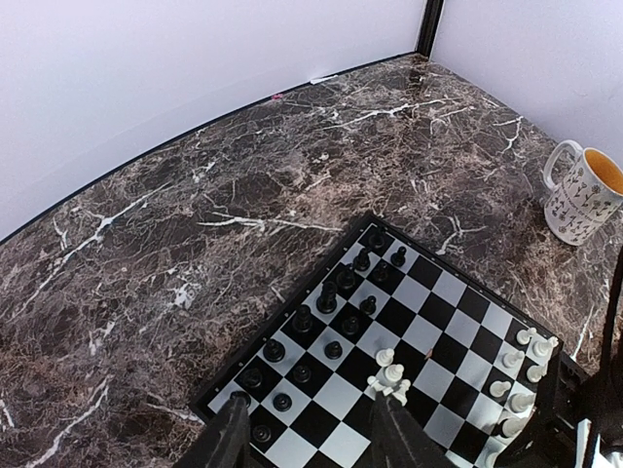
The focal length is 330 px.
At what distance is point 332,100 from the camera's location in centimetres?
54.4

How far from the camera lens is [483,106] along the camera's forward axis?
1.875ft

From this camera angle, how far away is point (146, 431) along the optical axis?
9.83 inches

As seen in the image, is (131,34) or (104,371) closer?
(104,371)

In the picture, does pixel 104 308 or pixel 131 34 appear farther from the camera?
pixel 131 34

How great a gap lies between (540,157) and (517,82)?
244 millimetres

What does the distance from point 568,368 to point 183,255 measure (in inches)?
14.93

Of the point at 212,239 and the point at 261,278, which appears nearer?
the point at 261,278

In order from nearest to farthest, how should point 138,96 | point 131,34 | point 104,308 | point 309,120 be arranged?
point 104,308 < point 131,34 < point 138,96 < point 309,120

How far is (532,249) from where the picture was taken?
1.233ft

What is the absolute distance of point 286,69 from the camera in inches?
22.07

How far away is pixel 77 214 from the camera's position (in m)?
0.392

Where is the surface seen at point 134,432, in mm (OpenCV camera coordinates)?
(-158, 184, 248)

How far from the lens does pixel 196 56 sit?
43.2 cm

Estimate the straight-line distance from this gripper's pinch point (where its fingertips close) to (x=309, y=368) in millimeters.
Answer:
196

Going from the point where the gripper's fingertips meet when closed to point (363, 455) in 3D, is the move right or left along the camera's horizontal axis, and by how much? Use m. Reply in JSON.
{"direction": "right", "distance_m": 0.048}

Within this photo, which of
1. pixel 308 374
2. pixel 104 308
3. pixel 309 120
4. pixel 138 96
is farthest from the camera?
pixel 309 120

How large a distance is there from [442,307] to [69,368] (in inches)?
15.59

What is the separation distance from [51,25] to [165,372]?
0.417 metres

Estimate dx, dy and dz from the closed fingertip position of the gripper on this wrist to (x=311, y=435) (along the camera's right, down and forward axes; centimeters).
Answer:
(0.5, 11.2, 15.2)

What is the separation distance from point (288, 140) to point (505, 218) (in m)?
0.330

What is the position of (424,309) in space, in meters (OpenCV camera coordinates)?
(0.121, 0.073, 0.311)

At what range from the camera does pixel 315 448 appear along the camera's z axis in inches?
9.38

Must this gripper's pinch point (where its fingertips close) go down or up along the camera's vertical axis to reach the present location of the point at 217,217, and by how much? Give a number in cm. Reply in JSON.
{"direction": "up", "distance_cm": 7.5}

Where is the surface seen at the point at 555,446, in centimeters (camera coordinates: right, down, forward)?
(15.6, 13.0, 13.6)

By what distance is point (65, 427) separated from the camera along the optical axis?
0.239 meters

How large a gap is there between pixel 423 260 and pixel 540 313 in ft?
0.554
